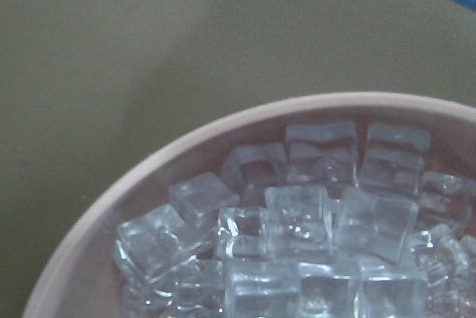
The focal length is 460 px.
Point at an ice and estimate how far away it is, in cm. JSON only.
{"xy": [253, 167], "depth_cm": 17.5}
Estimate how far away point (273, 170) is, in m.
0.171
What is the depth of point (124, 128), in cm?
22.3
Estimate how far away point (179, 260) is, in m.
0.178
